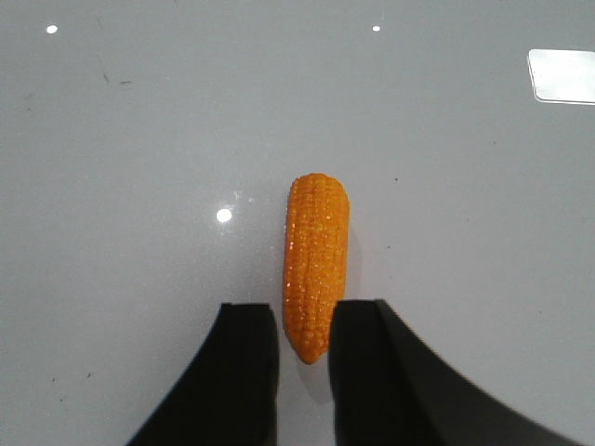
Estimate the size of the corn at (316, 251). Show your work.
True size ≈ 13.2 cm
Edges: (309, 363), (321, 174)
Apparent size = √((321 - 309)² + (363 - 174)²) = 189 px
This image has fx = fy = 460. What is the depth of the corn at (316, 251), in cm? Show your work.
Depth = focal length × true size / apparent size = 460 × 13.2 / 189 = 32.1 cm
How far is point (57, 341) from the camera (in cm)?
31.9
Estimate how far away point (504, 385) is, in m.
0.294
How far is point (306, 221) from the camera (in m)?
0.314
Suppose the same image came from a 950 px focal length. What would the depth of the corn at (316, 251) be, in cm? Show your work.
Depth = focal length × true size / apparent size = 950 × 13.2 / 189 = 66.3 cm
